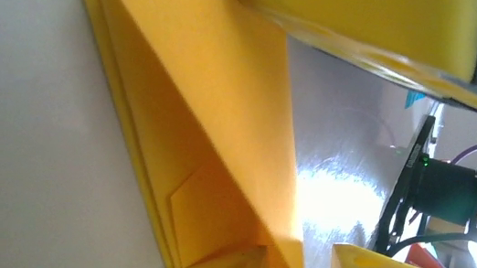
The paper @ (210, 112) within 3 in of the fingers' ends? Yes.
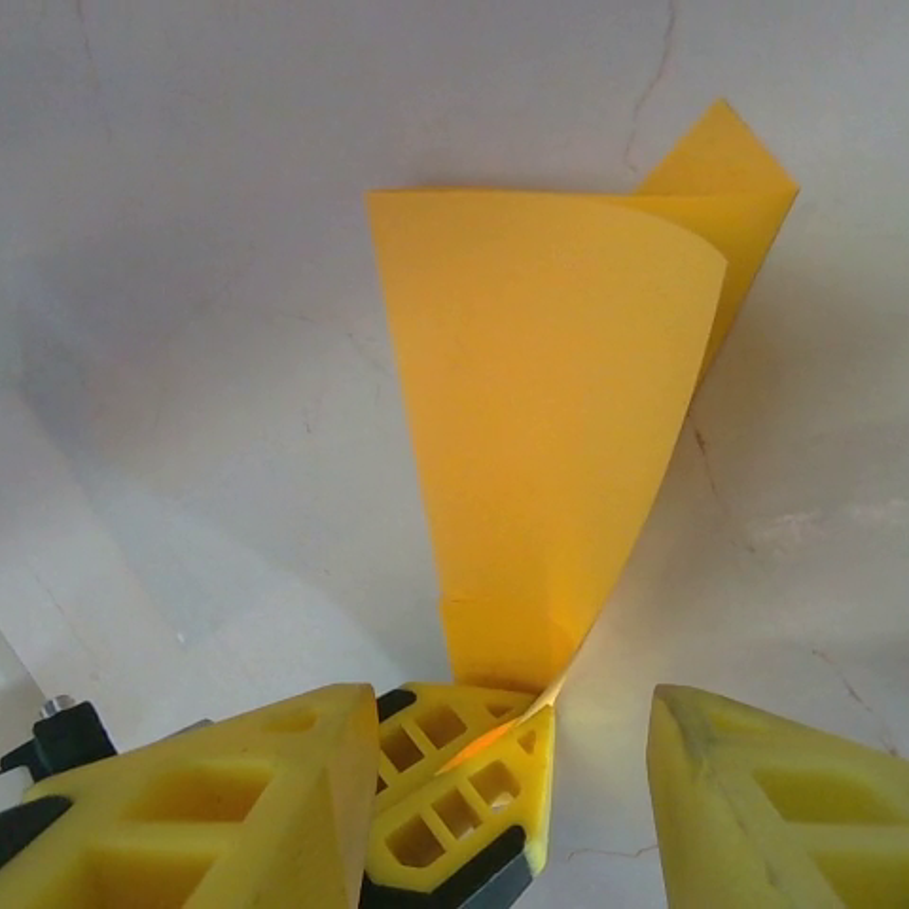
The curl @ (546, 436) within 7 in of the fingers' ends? Yes.
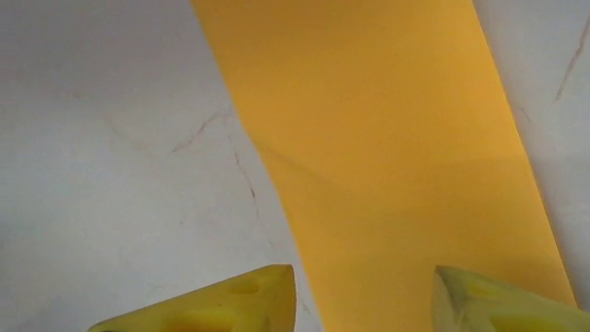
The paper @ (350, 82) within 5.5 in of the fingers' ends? Yes.
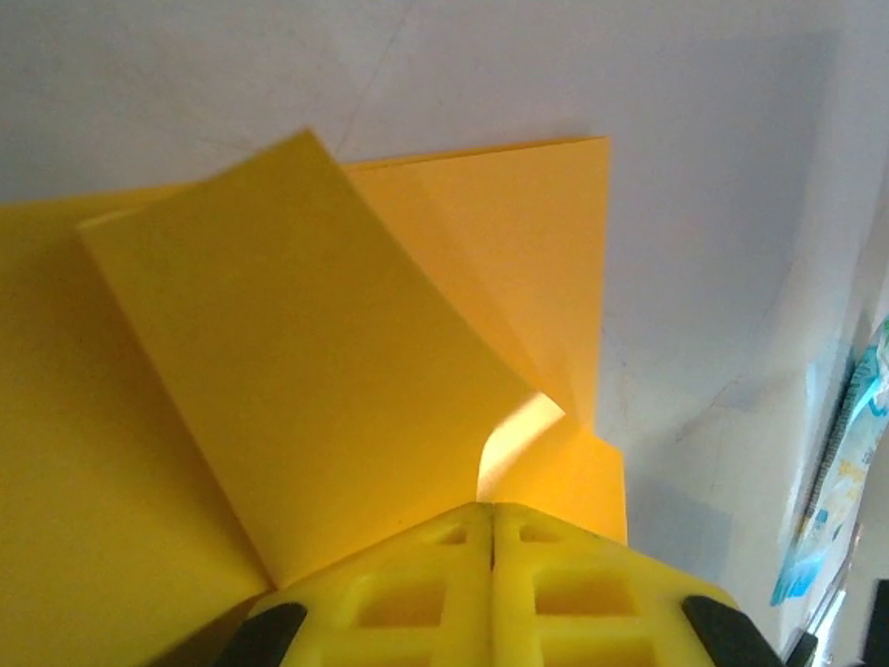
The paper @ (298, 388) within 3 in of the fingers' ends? Yes.
